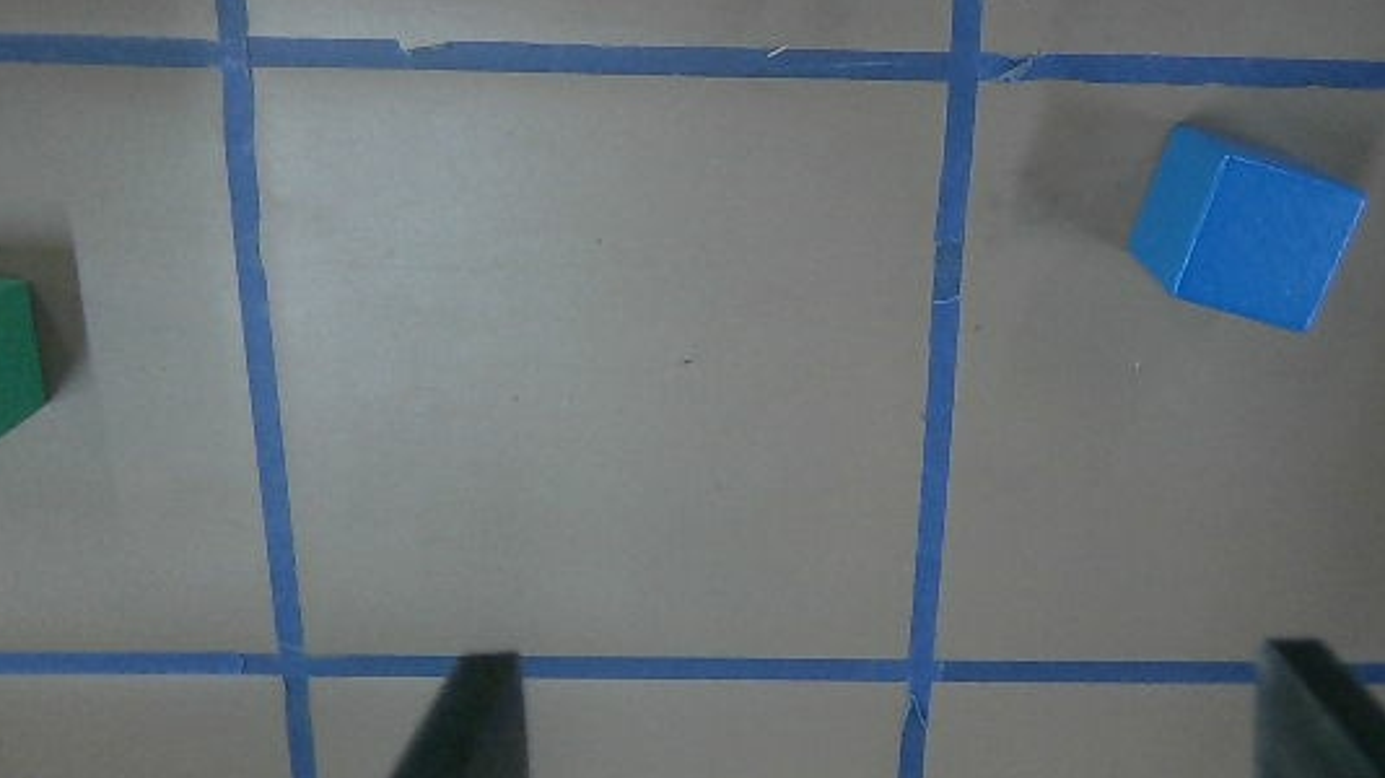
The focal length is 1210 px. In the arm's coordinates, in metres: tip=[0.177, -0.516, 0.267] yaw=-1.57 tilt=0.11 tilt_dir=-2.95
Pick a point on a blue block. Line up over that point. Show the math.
Blue block: at (1241, 232)
Where the gripper would land: (811, 237)
Error right in the image ≈ 0.132 m
Error up in the image ≈ 0.009 m
Image right, in the arm's axes = (cos(yaw), sin(yaw)) = (cos(-1.57), sin(-1.57)) = (0.001, -1.000)
Image up, in the arm's axes = (-sin(yaw), cos(yaw)) = (1.000, 0.001)
Move = error right · image right + error up · image up = 0.132 · (0.001, -1.000) + 0.009 · (1.000, 0.001) = (0.009, -0.132) m
New position = tip + move = (0.177, -0.516) + (0.009, -0.132) = (0.186, -0.648) m
Length of the move = √(0.009² + (-0.132)²) = 0.132 m
Lined up to begin with (within 0.02 m)? 0.132 ≥ 0.02, so no
